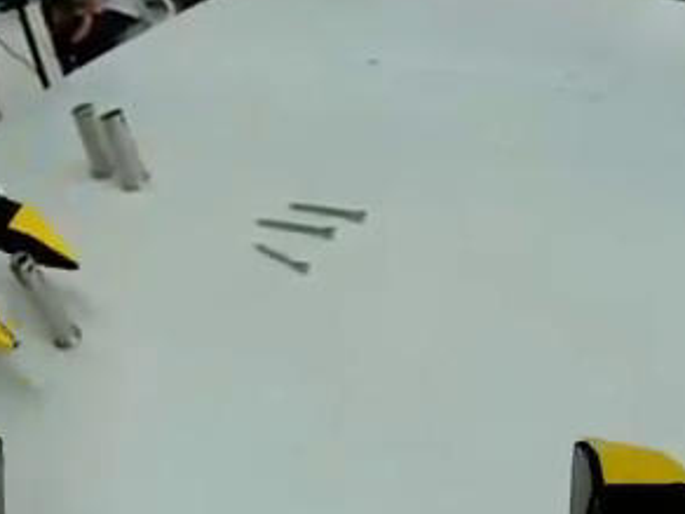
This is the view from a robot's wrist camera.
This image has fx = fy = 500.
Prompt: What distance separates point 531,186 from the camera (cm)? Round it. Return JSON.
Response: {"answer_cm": 33}

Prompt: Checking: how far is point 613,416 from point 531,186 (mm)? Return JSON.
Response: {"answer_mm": 177}

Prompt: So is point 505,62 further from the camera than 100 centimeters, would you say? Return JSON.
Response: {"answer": false}

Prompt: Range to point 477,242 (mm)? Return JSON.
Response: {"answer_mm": 290}

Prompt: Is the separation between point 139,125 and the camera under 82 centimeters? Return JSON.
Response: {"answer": true}

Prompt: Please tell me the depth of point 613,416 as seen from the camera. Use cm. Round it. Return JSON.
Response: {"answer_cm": 20}

